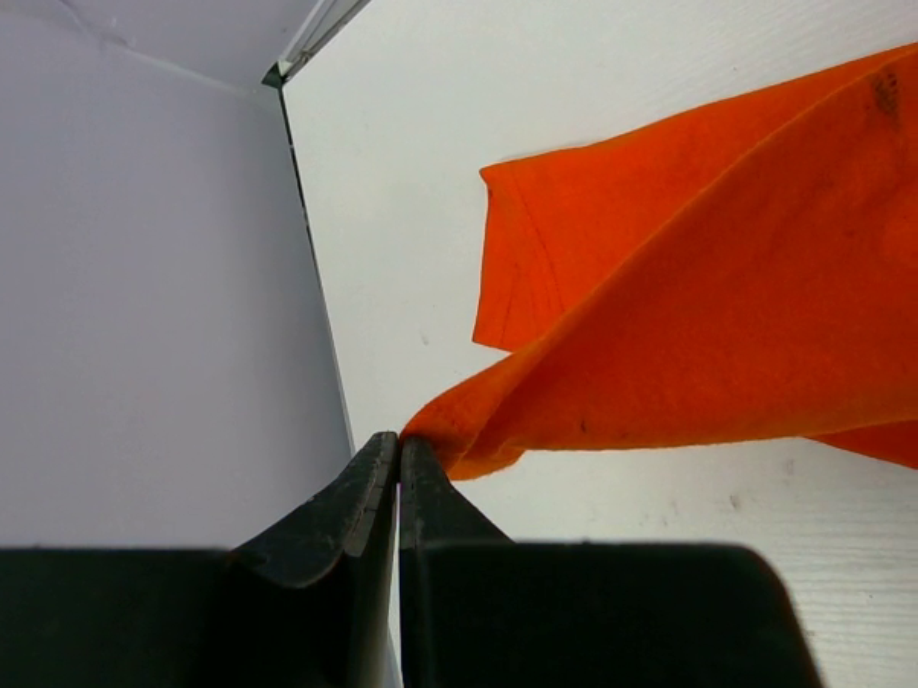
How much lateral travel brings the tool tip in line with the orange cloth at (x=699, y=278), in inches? Right by 4.4in.
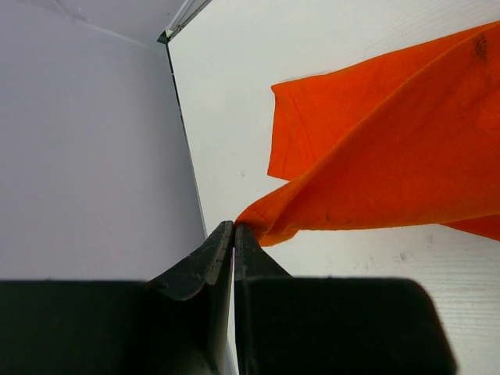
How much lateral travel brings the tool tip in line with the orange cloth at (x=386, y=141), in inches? Right by 4.4in.
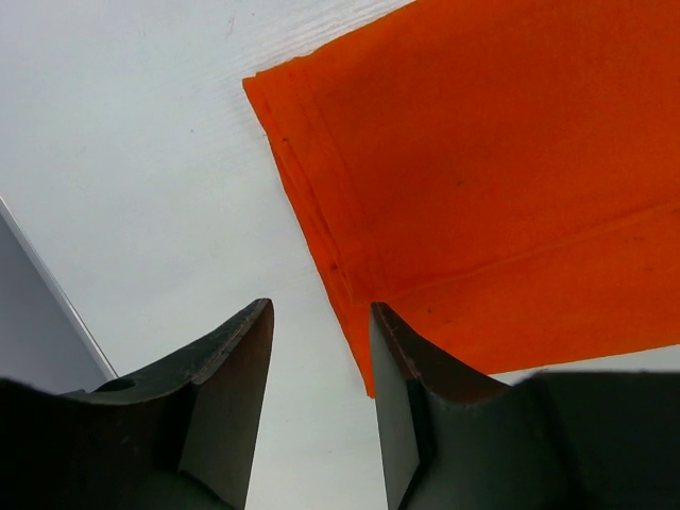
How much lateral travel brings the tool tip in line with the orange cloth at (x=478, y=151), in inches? Right by 2.9in.
